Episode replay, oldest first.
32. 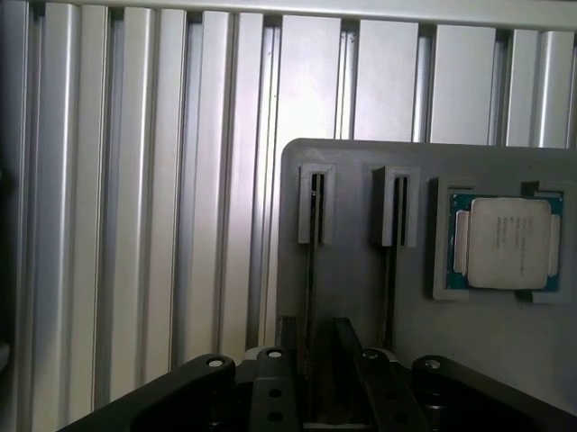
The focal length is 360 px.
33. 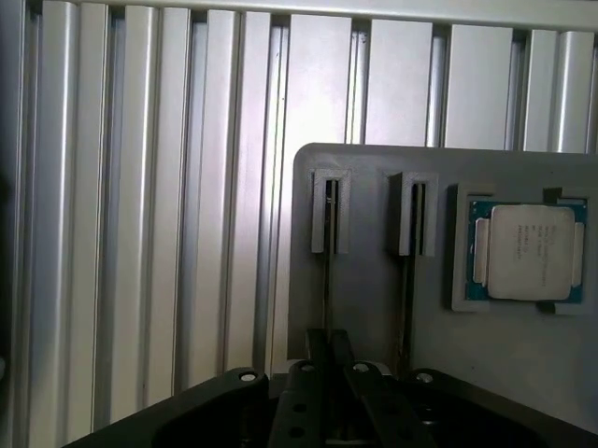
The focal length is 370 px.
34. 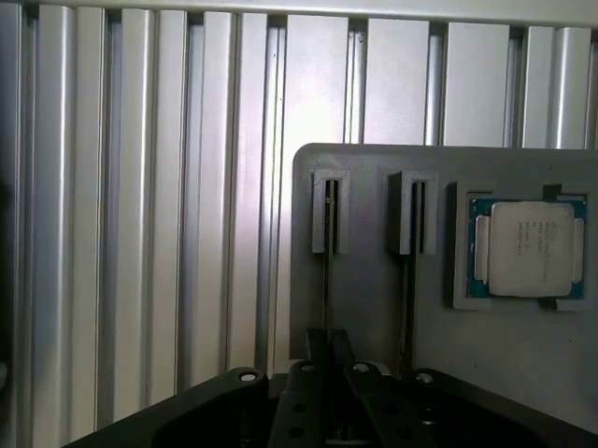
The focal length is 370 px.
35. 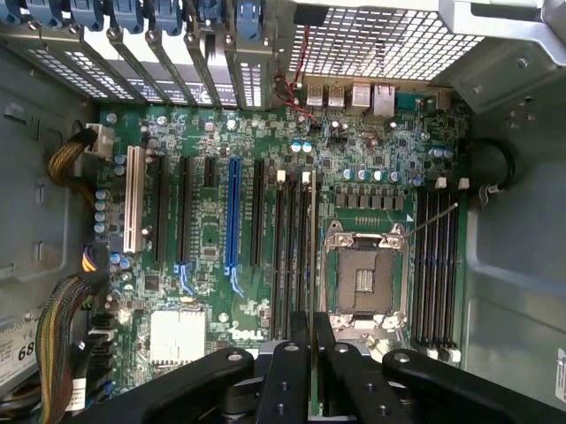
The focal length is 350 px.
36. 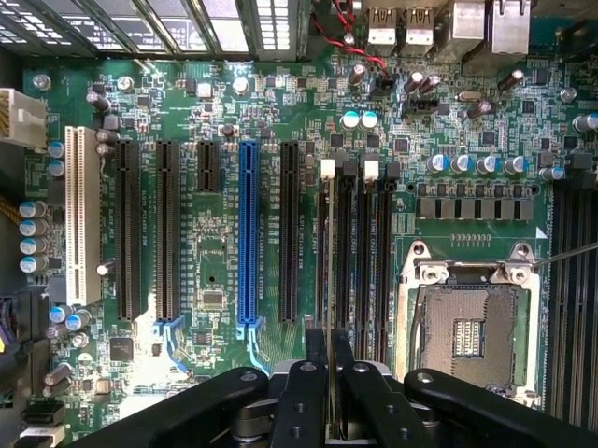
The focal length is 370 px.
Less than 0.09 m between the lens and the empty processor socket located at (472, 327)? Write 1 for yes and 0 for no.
0
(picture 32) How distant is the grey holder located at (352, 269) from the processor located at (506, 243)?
about 0.071 m
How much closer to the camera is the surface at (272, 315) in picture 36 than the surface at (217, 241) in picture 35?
0.105 m
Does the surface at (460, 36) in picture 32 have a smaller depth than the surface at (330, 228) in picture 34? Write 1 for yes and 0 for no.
0
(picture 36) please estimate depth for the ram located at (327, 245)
about 0.190 m
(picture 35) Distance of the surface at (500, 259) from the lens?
about 0.272 m
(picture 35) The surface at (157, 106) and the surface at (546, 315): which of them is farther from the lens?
the surface at (157, 106)
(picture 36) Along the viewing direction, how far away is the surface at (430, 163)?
about 0.186 m
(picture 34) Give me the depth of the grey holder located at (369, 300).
about 0.174 m
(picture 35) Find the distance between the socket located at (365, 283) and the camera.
about 0.304 m
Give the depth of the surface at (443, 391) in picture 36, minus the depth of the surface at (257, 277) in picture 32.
-0.094 m
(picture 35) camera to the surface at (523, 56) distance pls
about 0.188 m
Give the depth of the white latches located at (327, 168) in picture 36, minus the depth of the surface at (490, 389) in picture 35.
0.090 m
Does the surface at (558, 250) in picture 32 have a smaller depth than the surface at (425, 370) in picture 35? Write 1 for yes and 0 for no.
0
